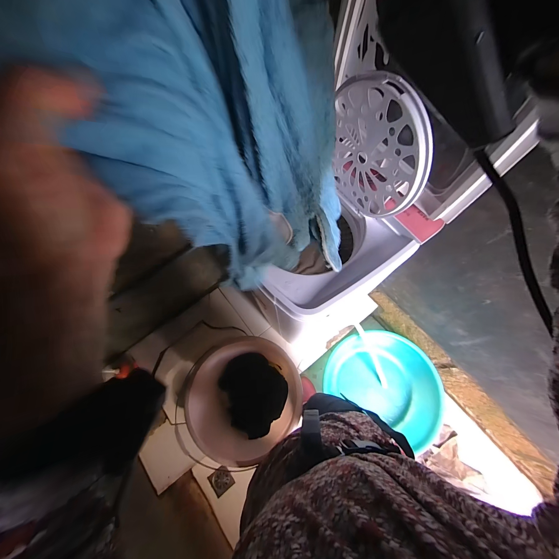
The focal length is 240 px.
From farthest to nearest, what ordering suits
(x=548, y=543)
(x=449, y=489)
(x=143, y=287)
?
(x=143, y=287) > (x=449, y=489) > (x=548, y=543)

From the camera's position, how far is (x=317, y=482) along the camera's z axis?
26.4 centimetres

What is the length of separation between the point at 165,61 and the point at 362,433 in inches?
19.78

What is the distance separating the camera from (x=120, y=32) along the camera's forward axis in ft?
0.357

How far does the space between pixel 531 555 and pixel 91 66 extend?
32.8 centimetres

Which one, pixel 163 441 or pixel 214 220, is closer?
pixel 214 220

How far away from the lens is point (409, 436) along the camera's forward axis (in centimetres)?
105.8

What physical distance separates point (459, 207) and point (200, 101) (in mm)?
507

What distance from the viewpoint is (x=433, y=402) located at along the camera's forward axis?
1.053 meters

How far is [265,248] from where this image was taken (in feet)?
0.753

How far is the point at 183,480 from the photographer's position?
108.3 cm

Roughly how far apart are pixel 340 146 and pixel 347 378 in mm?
1113

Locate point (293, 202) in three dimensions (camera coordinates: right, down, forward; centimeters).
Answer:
(1.2, -6.7, 21.0)

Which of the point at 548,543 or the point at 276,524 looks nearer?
the point at 548,543

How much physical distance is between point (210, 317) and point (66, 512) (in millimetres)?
1059

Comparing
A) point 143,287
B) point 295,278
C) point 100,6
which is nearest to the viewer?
point 100,6

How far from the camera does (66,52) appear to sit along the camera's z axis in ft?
0.319

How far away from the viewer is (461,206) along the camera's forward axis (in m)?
0.457

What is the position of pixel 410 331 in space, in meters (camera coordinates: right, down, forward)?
(0.606, 0.239, 1.115)

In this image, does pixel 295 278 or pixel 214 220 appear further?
pixel 295 278

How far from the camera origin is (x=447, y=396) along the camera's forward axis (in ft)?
3.583

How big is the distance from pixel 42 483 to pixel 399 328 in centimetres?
127.1

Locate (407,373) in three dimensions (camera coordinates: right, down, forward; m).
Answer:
(0.636, 0.466, 1.205)
